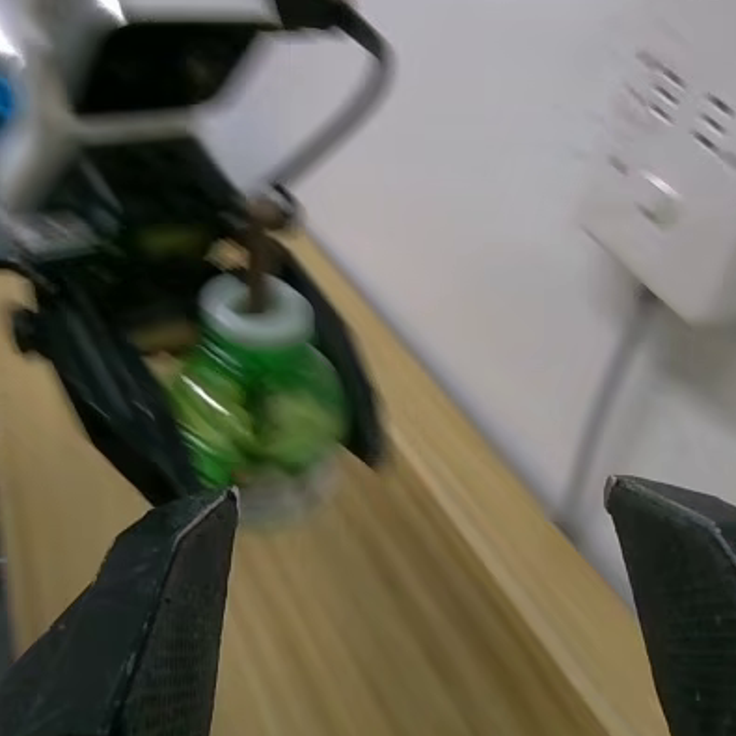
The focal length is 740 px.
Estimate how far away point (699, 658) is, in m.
0.08
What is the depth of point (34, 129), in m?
0.18
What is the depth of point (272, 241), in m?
0.16
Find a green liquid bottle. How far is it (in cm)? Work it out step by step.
Position in the image: (256, 394)
Opposite edges: (216, 278), (297, 512)
Span in pixels = √((297 - 216)² + (512 - 278)²) = 248 px
True span ≈ 5.7 cm
Distance from the camera = focal length · true span / span in pixels = 740 · 5.7 / 248 = 17.0 cm
